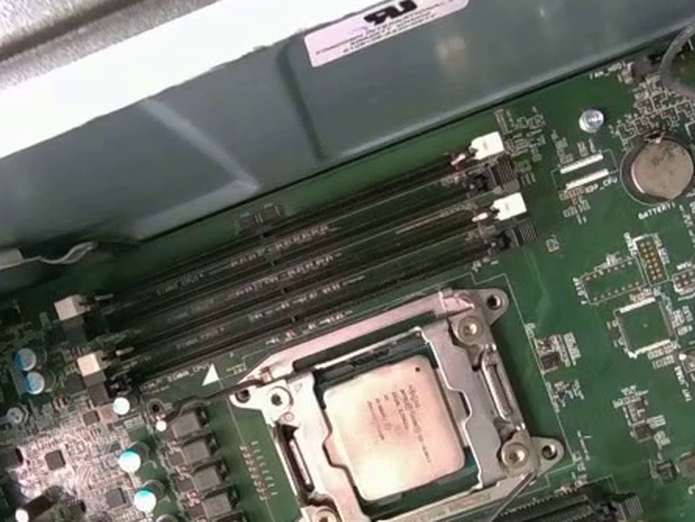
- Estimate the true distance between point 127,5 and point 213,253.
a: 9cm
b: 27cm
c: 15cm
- c
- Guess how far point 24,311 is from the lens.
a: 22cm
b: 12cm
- a
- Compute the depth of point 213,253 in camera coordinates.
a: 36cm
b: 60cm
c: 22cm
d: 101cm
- c
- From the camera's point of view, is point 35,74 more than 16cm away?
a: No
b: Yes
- a
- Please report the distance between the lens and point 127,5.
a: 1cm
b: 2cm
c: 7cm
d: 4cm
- c
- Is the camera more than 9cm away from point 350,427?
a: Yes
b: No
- a
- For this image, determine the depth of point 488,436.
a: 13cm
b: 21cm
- b
